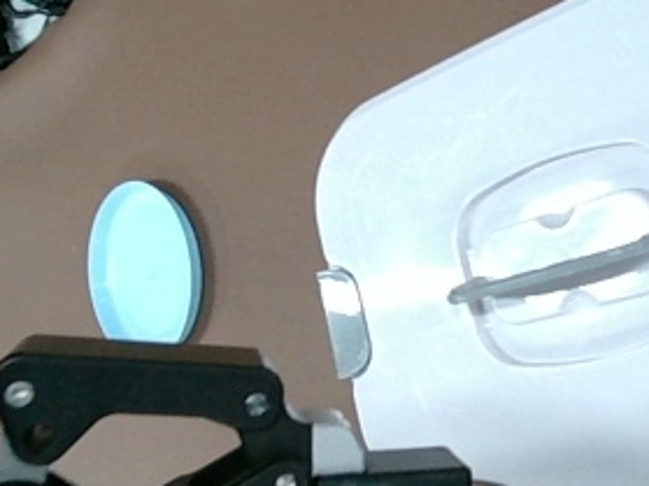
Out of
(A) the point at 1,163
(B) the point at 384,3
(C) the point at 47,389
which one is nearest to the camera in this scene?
(C) the point at 47,389

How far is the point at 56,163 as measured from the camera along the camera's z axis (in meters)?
1.07

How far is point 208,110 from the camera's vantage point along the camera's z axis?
0.86 m

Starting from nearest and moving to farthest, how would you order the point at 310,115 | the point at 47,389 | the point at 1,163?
the point at 47,389 → the point at 310,115 → the point at 1,163

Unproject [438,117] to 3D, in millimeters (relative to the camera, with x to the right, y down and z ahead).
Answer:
(61, -66, 474)

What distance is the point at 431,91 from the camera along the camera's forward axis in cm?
47.6

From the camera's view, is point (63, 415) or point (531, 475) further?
point (531, 475)

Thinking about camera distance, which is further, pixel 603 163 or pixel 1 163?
pixel 1 163

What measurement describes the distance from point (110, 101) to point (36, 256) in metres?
0.24

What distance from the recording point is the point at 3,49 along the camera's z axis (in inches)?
44.76

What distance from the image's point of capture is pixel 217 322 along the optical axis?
86.5 centimetres

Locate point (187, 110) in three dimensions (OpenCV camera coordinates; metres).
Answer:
(-0.129, -0.127, 0.886)

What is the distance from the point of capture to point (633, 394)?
40.1 cm

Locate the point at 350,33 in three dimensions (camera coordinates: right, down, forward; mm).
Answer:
(22, -168, 727)

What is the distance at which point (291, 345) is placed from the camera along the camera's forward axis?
78.9 centimetres

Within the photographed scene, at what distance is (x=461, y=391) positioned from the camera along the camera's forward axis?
472 millimetres

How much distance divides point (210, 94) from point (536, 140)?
484 millimetres

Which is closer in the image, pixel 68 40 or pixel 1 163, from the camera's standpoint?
pixel 68 40

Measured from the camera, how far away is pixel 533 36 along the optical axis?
16.91 inches

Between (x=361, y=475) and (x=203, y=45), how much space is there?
2.268ft

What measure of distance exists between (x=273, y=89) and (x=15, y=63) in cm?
47.7

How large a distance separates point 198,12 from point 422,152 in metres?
0.45

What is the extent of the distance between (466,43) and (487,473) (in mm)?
322
